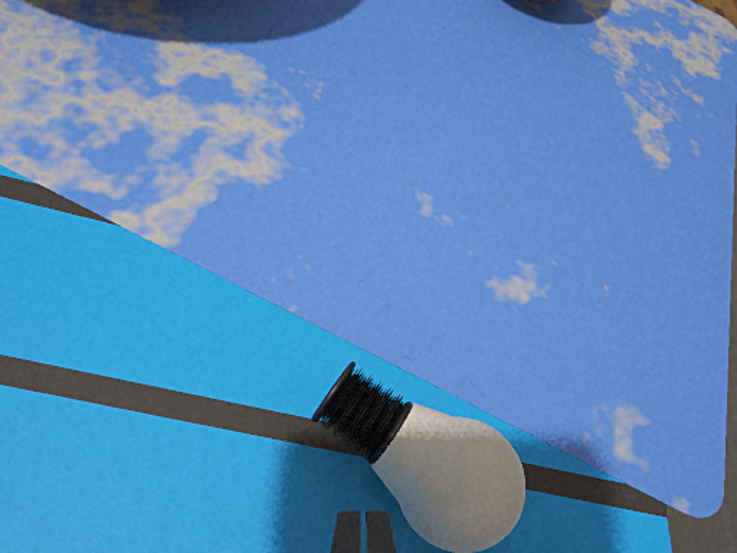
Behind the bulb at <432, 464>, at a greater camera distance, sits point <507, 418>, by 37 mm.
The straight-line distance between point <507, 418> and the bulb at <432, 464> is 44 mm.
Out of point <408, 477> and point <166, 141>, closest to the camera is point <408, 477>.
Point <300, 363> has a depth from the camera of 151 mm.
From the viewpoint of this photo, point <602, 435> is 163 mm away.
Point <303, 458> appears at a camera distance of 139 mm.
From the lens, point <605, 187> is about 218 mm away.
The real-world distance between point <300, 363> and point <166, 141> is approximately 80 mm.
